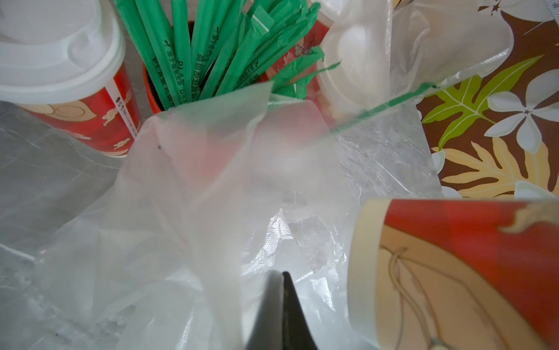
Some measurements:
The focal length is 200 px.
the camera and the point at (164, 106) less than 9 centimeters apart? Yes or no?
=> no
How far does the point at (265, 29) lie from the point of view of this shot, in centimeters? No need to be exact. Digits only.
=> 15
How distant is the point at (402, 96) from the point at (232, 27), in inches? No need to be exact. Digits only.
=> 6
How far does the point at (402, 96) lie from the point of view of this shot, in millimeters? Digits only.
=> 180
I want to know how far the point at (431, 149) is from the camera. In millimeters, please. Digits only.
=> 599
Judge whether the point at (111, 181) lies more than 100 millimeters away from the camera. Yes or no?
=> yes
